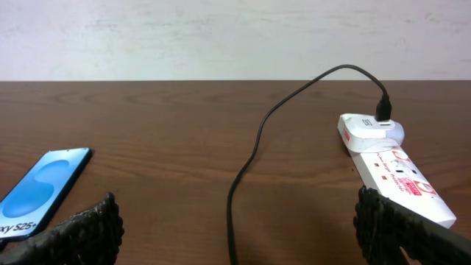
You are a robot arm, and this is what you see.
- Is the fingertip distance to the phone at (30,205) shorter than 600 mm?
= Yep
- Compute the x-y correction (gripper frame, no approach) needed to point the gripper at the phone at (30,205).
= 252 mm left / 133 mm down
